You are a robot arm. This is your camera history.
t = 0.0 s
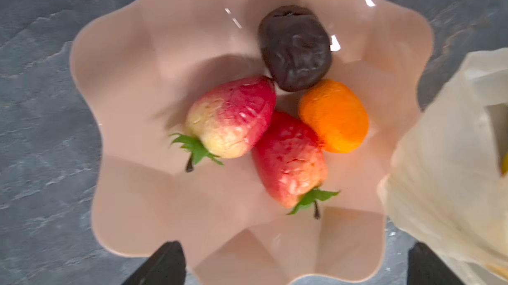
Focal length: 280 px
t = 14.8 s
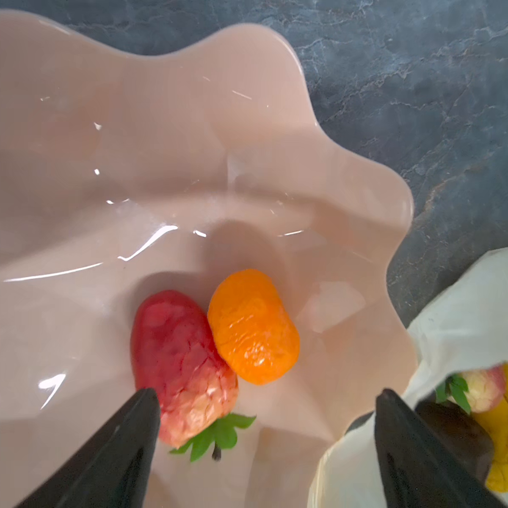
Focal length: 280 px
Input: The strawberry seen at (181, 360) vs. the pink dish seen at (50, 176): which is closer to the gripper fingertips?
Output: strawberry
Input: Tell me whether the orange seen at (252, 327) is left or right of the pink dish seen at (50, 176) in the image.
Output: right
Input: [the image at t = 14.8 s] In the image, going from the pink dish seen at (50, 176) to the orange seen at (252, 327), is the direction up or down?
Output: down
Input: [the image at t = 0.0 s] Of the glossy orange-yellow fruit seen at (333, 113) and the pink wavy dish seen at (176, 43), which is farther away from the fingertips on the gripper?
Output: pink wavy dish
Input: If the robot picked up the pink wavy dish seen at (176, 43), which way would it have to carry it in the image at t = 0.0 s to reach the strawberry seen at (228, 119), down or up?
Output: down
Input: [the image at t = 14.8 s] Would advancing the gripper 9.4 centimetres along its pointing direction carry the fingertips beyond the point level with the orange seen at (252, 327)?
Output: Yes
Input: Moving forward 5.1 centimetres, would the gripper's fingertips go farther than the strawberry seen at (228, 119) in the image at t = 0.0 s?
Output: No
